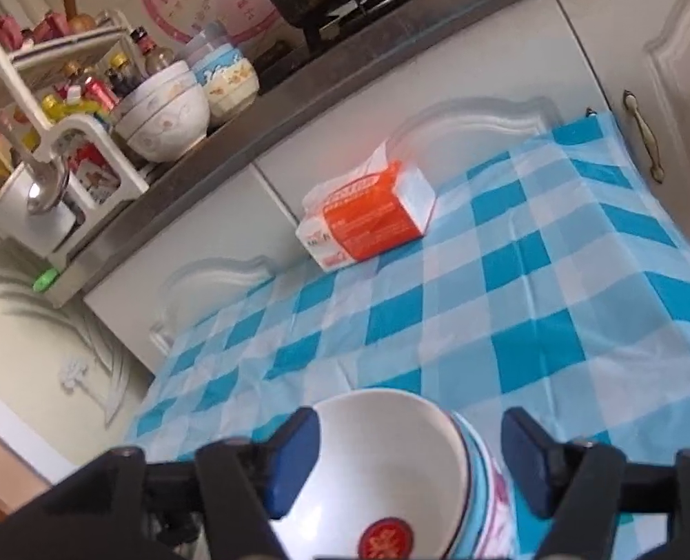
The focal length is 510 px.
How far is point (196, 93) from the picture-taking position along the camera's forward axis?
62.0 centimetres

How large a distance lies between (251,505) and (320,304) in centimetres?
46.4

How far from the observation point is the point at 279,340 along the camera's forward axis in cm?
52.1

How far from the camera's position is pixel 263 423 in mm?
414

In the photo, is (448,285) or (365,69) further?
(365,69)

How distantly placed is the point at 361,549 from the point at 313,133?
18.61 inches

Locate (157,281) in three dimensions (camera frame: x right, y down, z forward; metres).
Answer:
(-0.278, 0.001, 0.726)

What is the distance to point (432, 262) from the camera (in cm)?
46.0

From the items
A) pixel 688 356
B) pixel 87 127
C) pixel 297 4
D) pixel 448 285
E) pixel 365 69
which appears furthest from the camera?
pixel 297 4

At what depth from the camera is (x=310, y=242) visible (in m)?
0.551

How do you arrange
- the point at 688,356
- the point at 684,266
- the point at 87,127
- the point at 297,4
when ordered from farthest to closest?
the point at 297,4, the point at 87,127, the point at 684,266, the point at 688,356

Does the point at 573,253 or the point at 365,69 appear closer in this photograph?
the point at 573,253

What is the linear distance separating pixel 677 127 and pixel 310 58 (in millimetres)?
446

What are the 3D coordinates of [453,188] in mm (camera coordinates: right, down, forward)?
(119, -102, 555)

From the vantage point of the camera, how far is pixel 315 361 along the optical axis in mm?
440

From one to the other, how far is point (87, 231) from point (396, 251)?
1.522 feet

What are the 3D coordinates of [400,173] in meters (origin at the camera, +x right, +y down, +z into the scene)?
(0.055, -0.108, 0.514)

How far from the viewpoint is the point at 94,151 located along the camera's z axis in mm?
624

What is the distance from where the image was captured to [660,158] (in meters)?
0.535

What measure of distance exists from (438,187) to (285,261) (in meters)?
0.226

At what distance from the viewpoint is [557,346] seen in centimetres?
28.7

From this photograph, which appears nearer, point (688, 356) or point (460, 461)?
point (460, 461)

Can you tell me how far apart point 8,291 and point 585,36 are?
907 millimetres
